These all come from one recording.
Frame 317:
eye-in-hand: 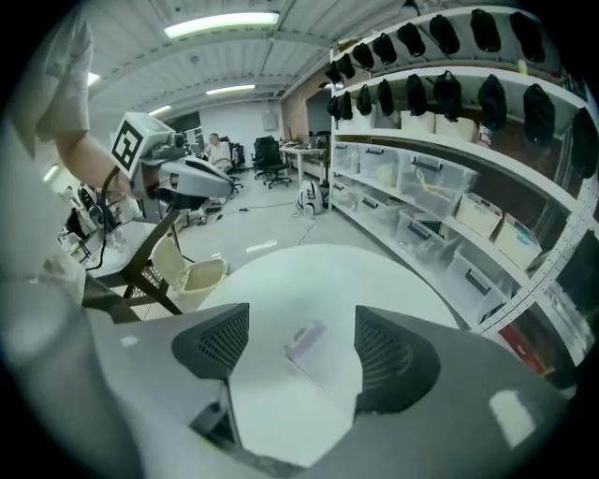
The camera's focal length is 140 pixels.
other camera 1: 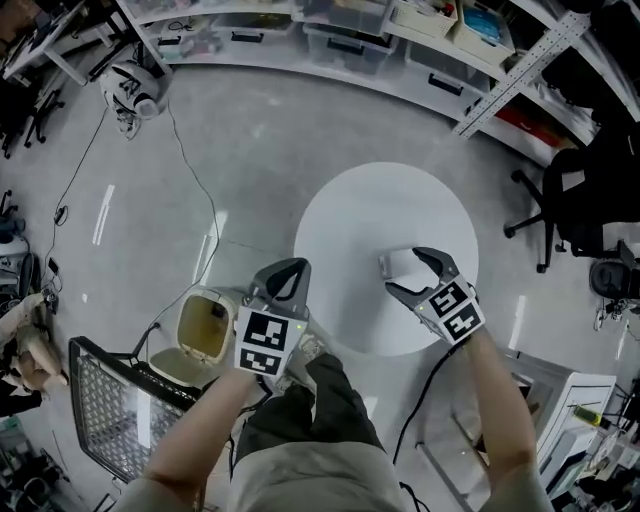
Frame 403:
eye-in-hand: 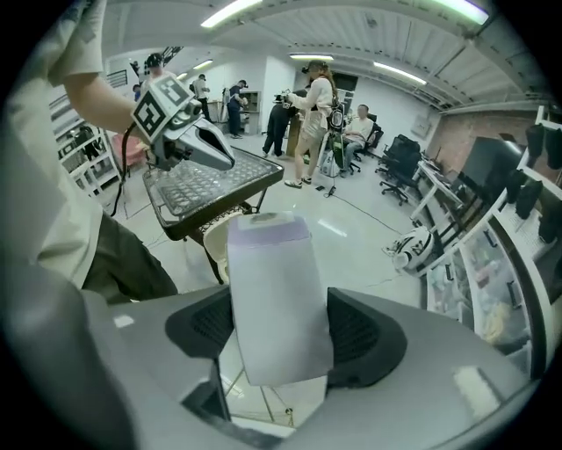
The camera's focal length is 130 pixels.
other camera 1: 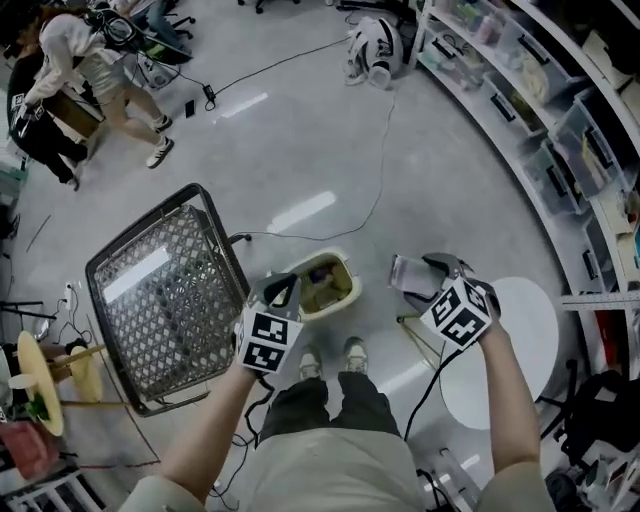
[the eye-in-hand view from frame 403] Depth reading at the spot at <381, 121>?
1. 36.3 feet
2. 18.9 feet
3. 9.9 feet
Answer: 3.
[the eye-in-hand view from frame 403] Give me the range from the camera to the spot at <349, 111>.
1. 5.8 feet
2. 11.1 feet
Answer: 2.
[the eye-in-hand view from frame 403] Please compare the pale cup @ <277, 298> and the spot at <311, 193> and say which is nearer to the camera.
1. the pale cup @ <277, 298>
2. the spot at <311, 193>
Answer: 1.
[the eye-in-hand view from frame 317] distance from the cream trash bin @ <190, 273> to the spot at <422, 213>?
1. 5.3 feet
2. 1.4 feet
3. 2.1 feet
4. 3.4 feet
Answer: 1.
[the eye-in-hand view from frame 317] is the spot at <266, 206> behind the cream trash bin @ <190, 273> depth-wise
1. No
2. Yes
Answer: 2.
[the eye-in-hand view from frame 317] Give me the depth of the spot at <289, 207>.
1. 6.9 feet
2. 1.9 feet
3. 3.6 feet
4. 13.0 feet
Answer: 1.
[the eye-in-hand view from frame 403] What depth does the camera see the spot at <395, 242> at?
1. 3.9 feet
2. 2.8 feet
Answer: 1.
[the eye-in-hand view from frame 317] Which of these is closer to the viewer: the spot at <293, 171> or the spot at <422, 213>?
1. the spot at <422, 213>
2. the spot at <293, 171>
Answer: 1.
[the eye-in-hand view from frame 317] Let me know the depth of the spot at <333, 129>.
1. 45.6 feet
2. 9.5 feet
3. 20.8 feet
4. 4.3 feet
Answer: 4.
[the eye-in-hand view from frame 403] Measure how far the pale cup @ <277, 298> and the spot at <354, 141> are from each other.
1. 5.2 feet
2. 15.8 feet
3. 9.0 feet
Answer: 3.
